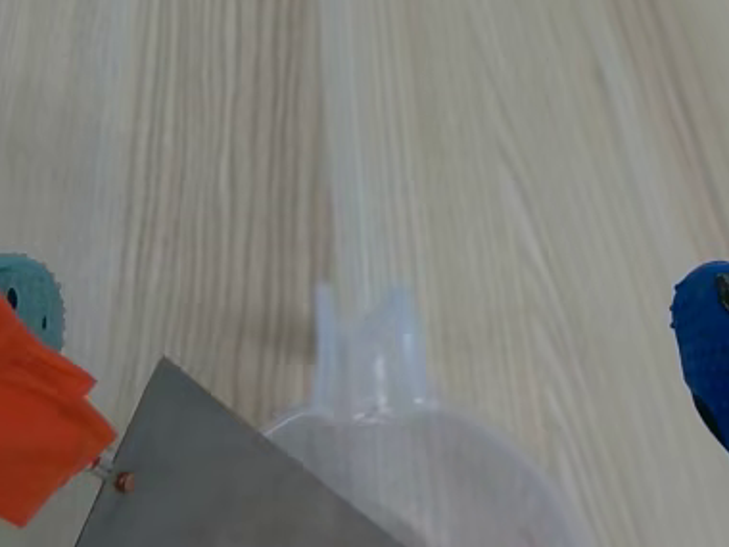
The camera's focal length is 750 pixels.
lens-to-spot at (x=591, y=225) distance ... 0.32 metres
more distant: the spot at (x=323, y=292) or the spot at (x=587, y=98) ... the spot at (x=587, y=98)
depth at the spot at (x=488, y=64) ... 0.36 metres
